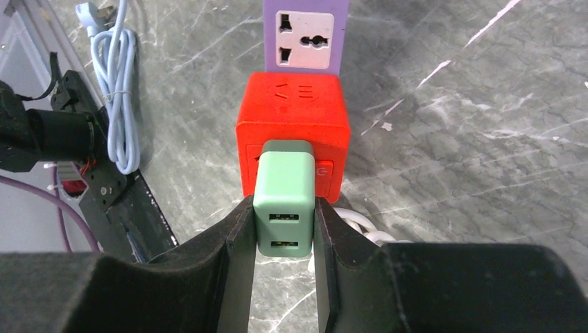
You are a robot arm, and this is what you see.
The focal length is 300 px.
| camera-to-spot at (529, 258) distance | 36 millimetres |
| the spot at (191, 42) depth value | 326 millimetres |
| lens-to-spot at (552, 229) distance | 191 millimetres |
